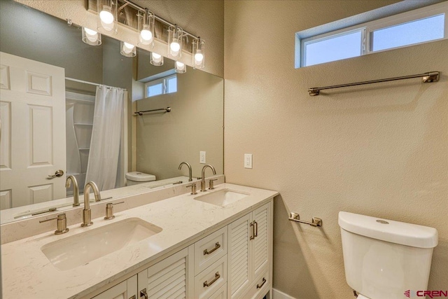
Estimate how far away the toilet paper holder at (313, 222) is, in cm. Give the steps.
Edge pixels: (289, 215), (322, 223)
Actual size ≈ 24.5 cm
Apparent size = √((322 − 289)² + (223 − 215)²) = 34 px
Focal length ≈ 220 px
Distance = focal length × actual size ÷ apparent size = 220 × 24.5 ÷ 34 = 158.5 cm
